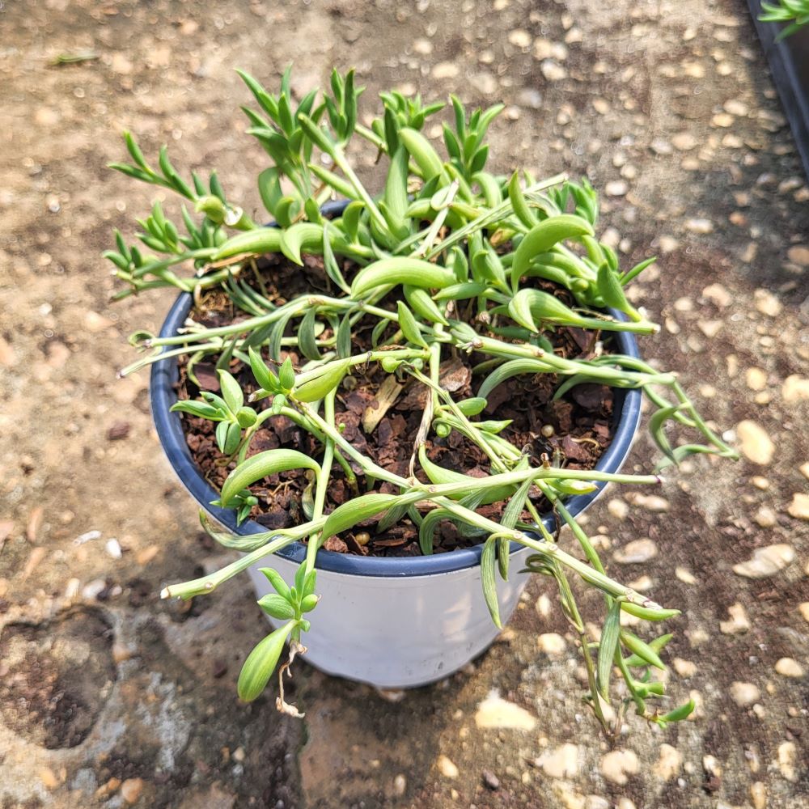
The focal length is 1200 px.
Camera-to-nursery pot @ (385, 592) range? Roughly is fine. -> 37 cm
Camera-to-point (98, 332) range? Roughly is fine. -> 57 cm
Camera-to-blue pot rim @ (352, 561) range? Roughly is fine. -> 34 cm
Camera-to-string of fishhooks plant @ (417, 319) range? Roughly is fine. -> 38 cm
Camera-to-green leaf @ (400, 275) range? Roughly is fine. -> 35 cm
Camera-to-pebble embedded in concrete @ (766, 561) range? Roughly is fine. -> 48 cm
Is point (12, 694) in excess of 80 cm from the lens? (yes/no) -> No
